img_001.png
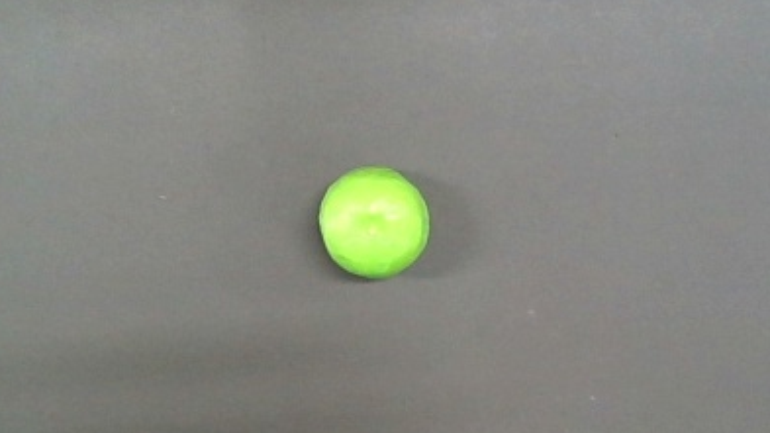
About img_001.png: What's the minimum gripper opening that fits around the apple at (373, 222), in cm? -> My estimate is 7.7 centimetres.
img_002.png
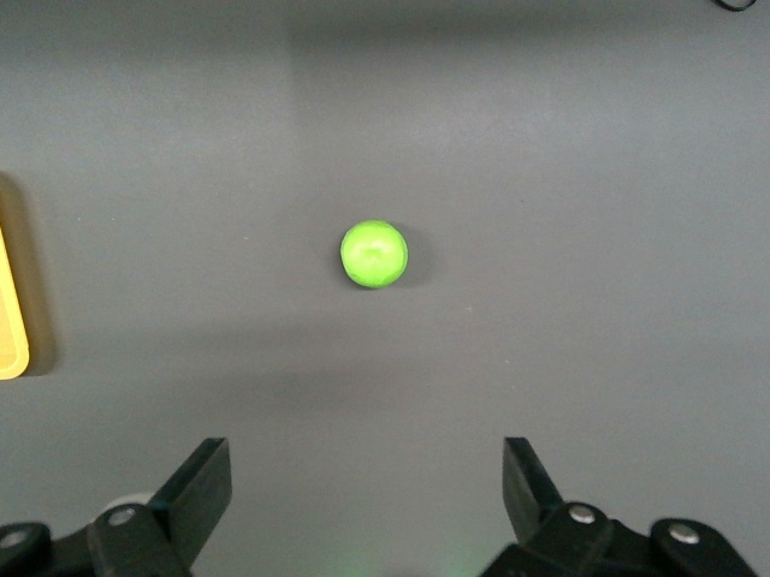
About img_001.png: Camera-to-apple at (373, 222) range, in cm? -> It's 51.1 centimetres away.
